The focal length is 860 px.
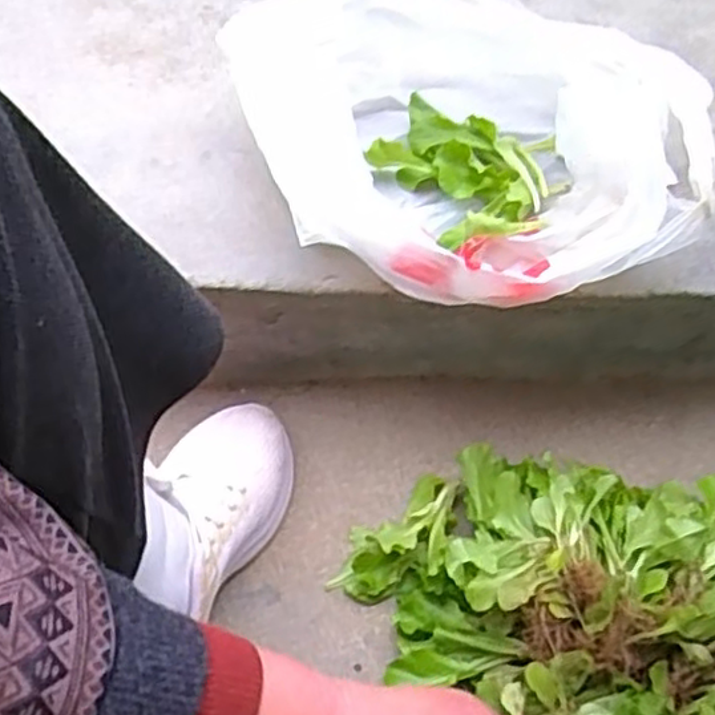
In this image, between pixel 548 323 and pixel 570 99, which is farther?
pixel 548 323

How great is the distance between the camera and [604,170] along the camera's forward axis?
0.564 m

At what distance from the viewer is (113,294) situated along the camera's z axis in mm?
422

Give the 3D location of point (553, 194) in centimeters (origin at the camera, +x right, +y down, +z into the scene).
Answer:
(14.0, -11.7, 61.2)

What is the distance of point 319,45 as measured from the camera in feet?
1.978

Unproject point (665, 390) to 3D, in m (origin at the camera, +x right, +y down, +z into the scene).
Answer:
(0.258, 0.027, 0.722)

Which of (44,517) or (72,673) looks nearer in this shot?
(72,673)

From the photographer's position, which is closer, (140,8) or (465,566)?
(465,566)

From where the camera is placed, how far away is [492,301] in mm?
565

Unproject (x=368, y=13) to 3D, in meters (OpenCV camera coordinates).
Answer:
(0.008, -0.247, 0.609)

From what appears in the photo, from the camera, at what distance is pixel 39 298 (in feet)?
1.045

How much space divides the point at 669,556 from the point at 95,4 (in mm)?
629

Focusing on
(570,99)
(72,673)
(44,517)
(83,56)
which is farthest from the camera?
(83,56)

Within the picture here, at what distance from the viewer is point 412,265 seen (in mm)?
553

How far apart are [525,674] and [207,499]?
248 millimetres

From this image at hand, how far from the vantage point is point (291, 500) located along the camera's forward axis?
2.229 feet

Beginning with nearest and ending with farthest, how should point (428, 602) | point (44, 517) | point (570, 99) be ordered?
point (44, 517), point (570, 99), point (428, 602)

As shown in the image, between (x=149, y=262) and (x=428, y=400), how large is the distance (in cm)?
34.5

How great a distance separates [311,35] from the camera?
59.8 cm

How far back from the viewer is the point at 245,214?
24.43 inches

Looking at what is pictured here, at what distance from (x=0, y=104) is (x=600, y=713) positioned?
0.519 m

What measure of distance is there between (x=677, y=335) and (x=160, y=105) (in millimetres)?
441

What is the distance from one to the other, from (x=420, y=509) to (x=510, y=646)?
118mm
